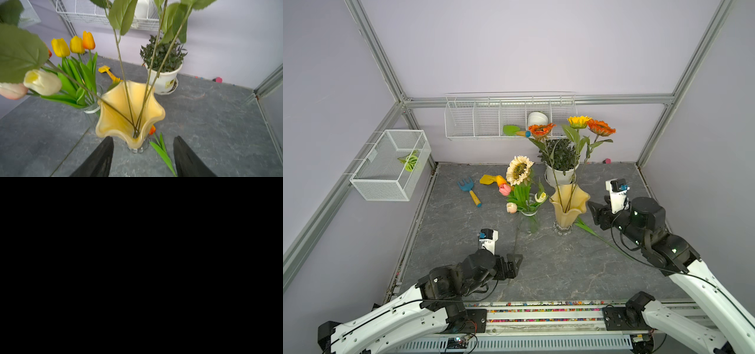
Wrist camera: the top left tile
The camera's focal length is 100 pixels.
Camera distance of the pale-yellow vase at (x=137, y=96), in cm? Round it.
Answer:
about 27 cm
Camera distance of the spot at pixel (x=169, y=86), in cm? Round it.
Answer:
about 47 cm
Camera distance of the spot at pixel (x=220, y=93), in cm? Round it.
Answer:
about 50 cm
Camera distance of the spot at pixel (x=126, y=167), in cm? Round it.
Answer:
about 33 cm
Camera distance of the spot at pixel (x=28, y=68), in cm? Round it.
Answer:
about 14 cm
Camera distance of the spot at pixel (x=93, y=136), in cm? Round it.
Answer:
about 39 cm
